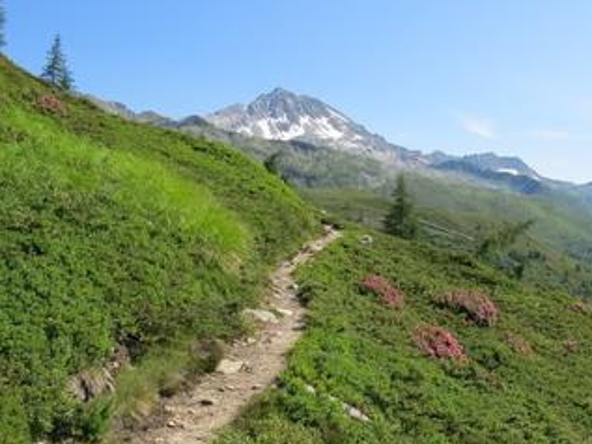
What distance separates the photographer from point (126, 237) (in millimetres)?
19526

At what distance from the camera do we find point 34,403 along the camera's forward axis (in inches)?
439

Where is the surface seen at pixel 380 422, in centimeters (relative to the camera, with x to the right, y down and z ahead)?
(246, 592, 1650)

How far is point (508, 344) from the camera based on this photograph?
29.6 m

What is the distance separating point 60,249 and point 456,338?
63.0 ft

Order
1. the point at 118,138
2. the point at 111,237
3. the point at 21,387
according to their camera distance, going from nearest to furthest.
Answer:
the point at 21,387, the point at 111,237, the point at 118,138

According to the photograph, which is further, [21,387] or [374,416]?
[374,416]

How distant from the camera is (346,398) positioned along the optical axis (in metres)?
17.1

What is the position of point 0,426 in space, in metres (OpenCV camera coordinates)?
(-5.28, 3.68, 10.11)

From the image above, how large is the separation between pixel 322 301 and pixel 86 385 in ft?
44.1

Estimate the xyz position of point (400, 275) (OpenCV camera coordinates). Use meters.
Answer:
(6.38, 3.33, 34.84)

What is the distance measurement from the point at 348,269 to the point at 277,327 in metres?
11.4

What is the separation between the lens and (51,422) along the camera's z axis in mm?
11089

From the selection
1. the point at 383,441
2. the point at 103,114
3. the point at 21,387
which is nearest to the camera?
the point at 21,387

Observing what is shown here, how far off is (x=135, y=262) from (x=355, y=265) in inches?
700

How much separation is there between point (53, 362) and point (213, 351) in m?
5.94

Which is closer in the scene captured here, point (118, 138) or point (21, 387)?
point (21, 387)

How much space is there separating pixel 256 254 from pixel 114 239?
1034cm

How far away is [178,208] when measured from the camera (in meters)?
25.0

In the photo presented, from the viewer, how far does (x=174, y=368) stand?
15.6m

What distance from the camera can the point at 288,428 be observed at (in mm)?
13699

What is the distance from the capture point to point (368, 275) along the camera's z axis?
106 ft

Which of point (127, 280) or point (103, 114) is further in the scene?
point (103, 114)
